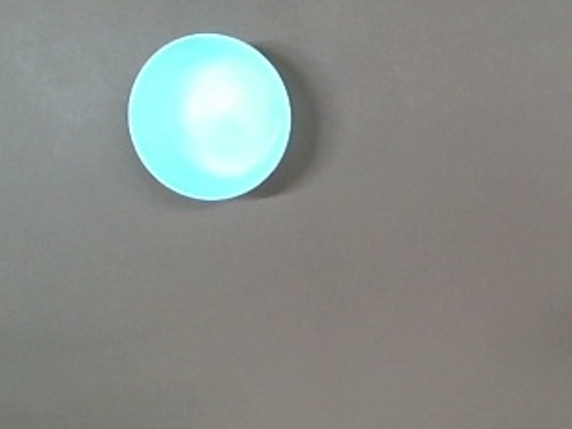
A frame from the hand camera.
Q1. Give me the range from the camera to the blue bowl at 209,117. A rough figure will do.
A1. 57 centimetres

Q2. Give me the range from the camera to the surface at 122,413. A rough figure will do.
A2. 63 centimetres

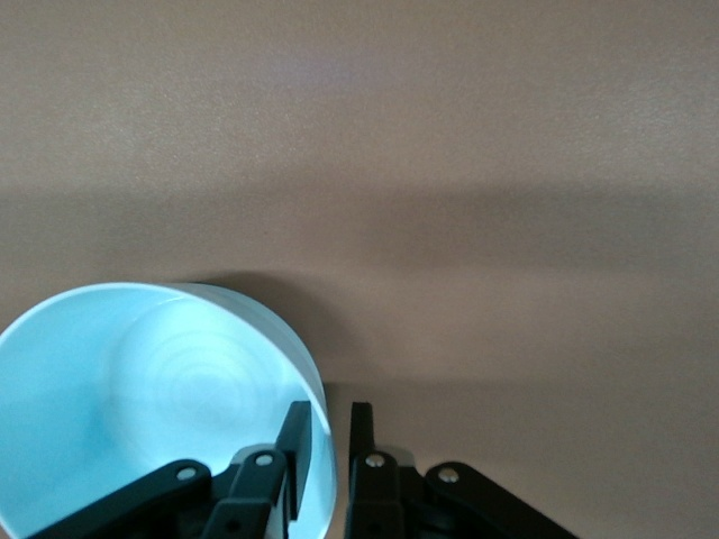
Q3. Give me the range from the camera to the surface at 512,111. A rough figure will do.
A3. 15 centimetres

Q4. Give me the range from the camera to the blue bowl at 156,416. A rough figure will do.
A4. 18 centimetres

